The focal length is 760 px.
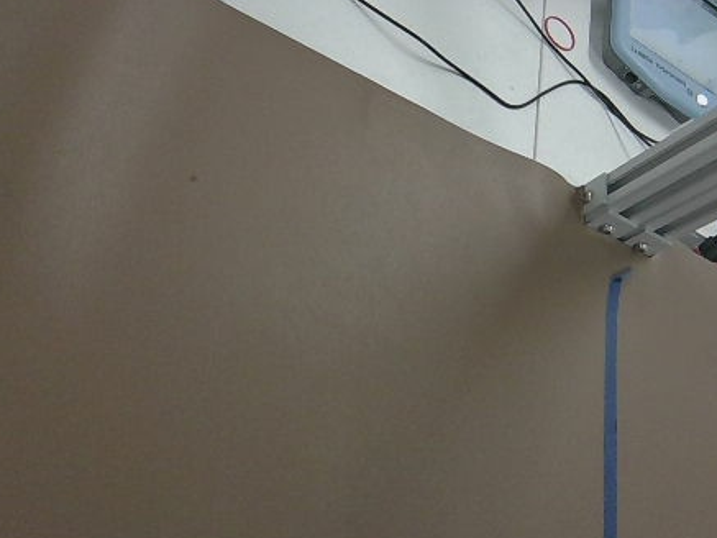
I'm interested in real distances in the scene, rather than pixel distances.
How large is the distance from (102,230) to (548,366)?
25.6cm

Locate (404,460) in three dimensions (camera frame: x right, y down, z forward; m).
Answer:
(0.023, 0.093, 0.379)

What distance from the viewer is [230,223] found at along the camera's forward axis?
1.257ft

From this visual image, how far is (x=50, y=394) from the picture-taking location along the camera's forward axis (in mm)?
317

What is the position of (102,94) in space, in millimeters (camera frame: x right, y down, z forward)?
(-123, -85, 375)

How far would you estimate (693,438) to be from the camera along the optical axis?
0.482 meters

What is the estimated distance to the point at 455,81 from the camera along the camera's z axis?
66.1 centimetres

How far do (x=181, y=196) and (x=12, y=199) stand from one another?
73mm

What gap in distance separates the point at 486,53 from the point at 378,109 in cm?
28.0

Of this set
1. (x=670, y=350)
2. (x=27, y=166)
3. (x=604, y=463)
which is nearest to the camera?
(x=27, y=166)

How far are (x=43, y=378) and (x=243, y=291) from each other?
95 mm

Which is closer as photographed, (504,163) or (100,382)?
(100,382)

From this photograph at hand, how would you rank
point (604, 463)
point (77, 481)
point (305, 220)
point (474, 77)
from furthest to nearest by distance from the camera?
point (474, 77) > point (604, 463) > point (305, 220) > point (77, 481)

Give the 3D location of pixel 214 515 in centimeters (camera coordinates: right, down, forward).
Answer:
(-5.9, 10.2, 33.0)

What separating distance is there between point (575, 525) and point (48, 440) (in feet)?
0.876

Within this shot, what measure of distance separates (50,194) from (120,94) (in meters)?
0.066

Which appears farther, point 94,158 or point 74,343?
point 94,158

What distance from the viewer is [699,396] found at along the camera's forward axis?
503 mm

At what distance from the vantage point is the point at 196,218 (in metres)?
0.375

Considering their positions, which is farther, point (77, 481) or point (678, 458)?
point (678, 458)

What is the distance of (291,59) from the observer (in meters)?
0.440

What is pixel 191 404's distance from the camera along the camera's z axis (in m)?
0.342

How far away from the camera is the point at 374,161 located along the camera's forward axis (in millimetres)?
442
